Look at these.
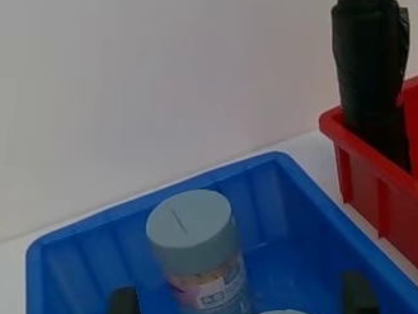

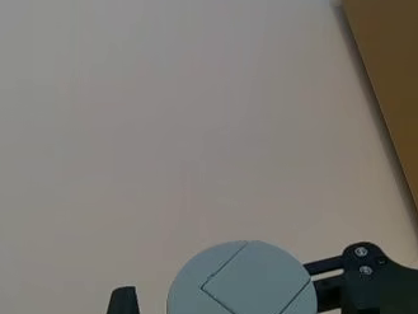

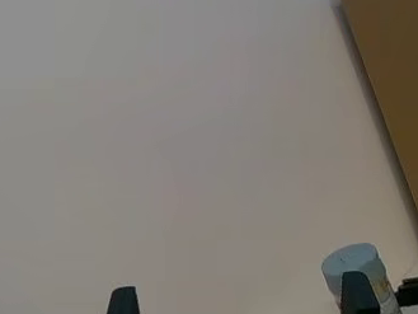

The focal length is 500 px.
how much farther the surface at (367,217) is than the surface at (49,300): 35.2 cm
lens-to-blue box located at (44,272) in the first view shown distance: 29.2 cm
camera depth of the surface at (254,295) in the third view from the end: 31.9 cm
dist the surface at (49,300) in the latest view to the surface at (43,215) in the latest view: 7.9 cm
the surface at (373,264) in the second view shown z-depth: 21.4 cm
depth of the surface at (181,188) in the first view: 31.5 cm
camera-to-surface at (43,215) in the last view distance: 49.0 cm
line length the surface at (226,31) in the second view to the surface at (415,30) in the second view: 32.9 cm
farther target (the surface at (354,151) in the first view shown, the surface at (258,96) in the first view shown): the surface at (258,96) in the first view shown
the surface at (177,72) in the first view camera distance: 41.5 cm
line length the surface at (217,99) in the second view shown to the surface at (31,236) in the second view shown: 30.0 cm
